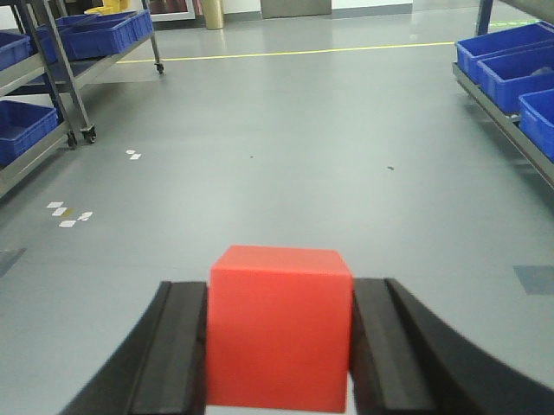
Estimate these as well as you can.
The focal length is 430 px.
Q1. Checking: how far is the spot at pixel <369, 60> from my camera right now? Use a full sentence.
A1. The spot at pixel <369, 60> sits 339 centimetres from the camera.

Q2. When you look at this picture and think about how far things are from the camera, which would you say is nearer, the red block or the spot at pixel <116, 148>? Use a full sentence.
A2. Of the red block and the spot at pixel <116, 148>, the camera is closer to the red block.

